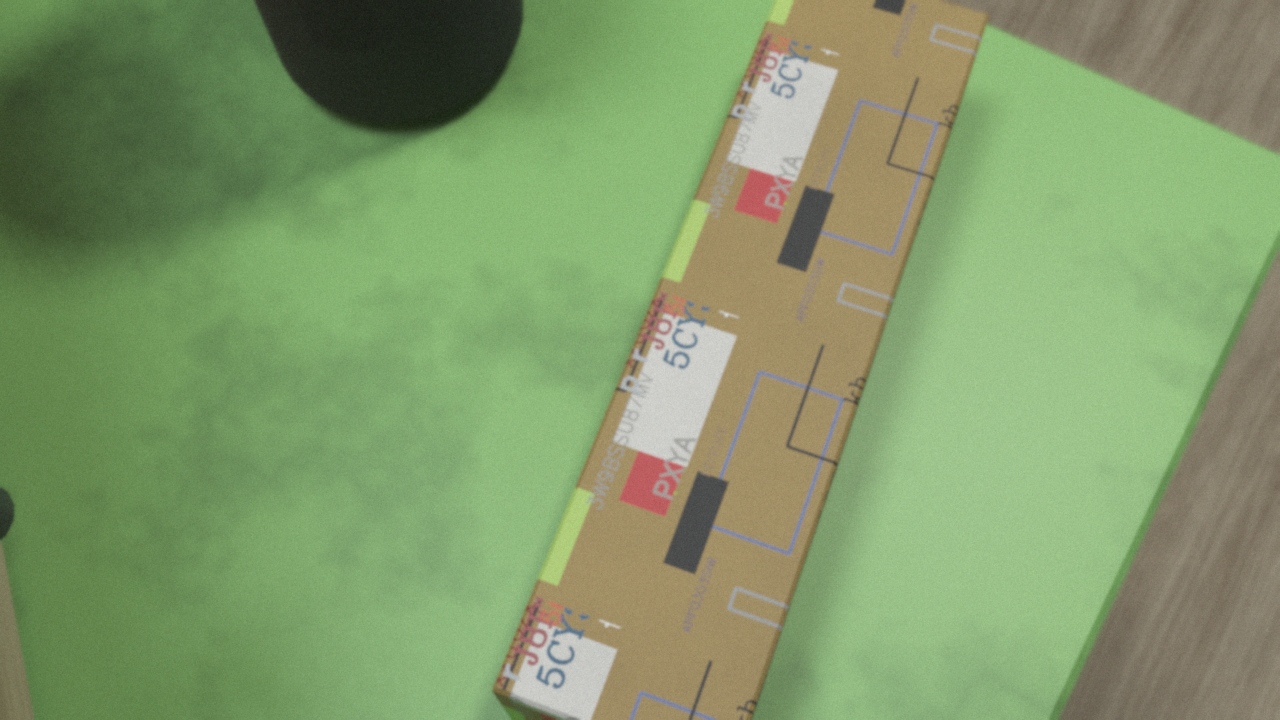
Check which of the spot at x=245, y=472 and the spot at x=1244, y=496 is farther from the camera. Reply in plain English.
I think the spot at x=1244, y=496.
How far into the scene is the spot at x=778, y=668, counting from the camera in inches? Round it. Reply in plain English.
Its depth is about 12 inches.
What is the depth value of the spot at x=373, y=530 in inches? Round it. Reply in plain English.
12 inches.
Quick one: depth of the spot at x=1216, y=262 in inches? Round it. Reply in plain English.
I'd estimate 13 inches.
depth from camera for the spot at x=162, y=92
[inches] Round it. Reply in plain English.
Looks like 14 inches.
Please tell me the depth of the spot at x=479, y=87 as seen from the camera. [inches] Round it. Reply in plain English.
Close to 14 inches.
Kindly provide the distance between the spot at x=162, y=92 and the spot at x=373, y=530. [inches] Round it. Reply in plain English.
I'd say 5 inches.
